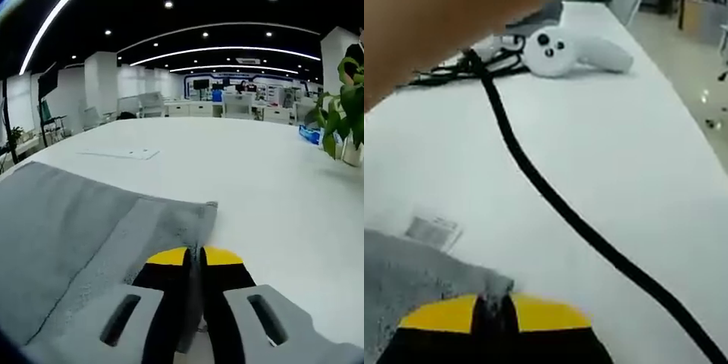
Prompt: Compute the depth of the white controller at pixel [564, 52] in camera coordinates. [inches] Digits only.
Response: 13.9

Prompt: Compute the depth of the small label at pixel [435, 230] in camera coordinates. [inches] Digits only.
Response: 6.3

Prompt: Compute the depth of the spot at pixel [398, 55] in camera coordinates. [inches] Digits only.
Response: 3.3

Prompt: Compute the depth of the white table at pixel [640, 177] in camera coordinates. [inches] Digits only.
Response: 8.2

